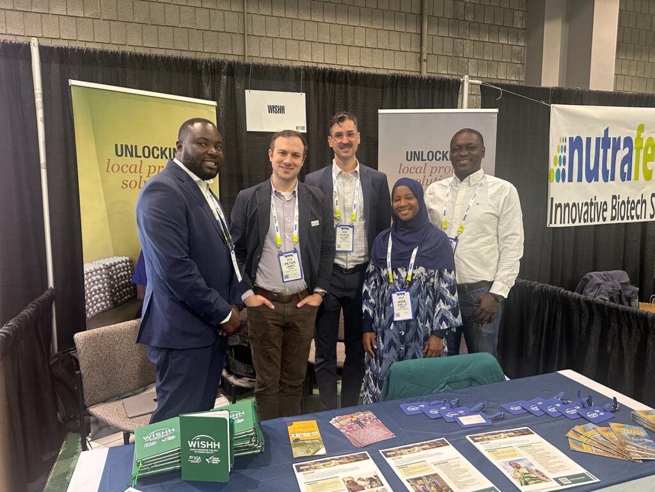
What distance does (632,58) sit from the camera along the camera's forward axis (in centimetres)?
625

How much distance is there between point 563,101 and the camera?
4457 millimetres

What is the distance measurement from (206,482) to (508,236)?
1.94 m

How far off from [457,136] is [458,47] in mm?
3445

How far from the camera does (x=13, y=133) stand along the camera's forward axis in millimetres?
2932

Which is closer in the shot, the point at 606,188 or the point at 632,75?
the point at 606,188

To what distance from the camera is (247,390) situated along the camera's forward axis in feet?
9.27

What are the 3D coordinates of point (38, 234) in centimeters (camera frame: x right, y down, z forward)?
(-191, -7, 304)

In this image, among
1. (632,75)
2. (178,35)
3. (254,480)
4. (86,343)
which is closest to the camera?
(254,480)

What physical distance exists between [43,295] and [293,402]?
1.70m

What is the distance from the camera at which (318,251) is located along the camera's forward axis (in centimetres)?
233

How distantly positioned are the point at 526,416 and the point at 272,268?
1.28 m

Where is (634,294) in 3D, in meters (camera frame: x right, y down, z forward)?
(2.81, 0.44, 4.21)

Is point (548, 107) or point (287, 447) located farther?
point (548, 107)

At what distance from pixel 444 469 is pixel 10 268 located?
293 cm

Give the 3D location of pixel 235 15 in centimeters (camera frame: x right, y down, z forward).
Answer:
(-88, -221, 441)

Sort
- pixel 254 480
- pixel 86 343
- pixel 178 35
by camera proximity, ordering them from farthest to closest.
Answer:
pixel 178 35, pixel 86 343, pixel 254 480

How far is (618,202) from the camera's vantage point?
175 inches

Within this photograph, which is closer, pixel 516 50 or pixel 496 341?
pixel 496 341

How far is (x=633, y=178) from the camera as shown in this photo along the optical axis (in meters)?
4.47

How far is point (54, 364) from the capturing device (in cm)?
280

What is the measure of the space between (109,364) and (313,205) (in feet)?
4.41

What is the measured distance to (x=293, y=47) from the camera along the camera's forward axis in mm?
4680
